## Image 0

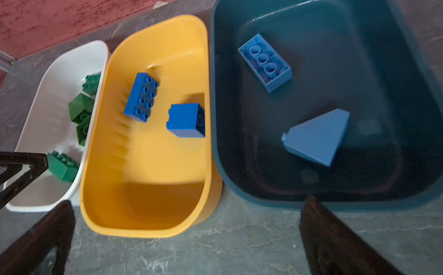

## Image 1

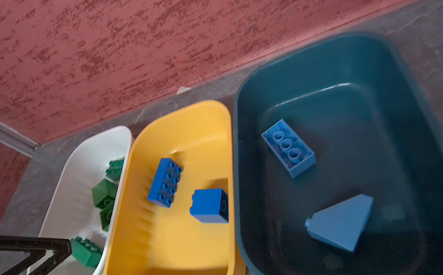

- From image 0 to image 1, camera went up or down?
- Up
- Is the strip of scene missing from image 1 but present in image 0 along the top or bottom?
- Bottom
